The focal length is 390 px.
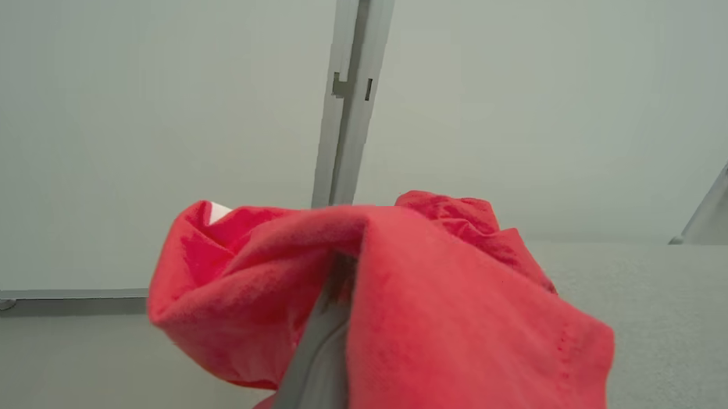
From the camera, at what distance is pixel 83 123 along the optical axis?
22.49 inches

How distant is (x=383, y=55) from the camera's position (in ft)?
2.088

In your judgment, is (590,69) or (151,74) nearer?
(151,74)

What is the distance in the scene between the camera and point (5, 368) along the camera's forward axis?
0.583 meters

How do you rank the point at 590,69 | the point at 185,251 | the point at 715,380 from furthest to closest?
the point at 590,69 > the point at 715,380 > the point at 185,251

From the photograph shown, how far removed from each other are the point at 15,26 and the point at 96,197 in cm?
25.1

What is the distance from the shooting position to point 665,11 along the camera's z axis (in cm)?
70.8

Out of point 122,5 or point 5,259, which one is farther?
point 5,259

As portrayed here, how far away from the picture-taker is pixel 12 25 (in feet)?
1.642

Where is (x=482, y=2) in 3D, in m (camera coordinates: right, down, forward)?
(0.182, -0.310, 0.636)

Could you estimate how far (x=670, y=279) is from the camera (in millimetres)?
476

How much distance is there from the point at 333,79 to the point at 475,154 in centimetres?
29.9

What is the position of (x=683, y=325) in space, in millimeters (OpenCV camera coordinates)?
(323, 120, 376)

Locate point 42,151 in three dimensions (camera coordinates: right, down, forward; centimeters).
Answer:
(-48.8, -8.2, 57.1)

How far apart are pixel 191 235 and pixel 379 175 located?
23.33 inches

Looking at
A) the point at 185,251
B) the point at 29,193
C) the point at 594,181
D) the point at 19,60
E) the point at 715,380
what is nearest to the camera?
the point at 185,251

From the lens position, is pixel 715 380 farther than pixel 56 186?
No

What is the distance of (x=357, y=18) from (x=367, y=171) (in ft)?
0.788

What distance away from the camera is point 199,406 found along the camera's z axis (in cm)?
59.2

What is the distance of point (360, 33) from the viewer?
0.623 meters

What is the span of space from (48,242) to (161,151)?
0.865 ft

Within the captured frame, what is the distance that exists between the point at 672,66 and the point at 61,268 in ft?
3.904

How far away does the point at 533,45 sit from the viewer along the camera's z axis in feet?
2.242
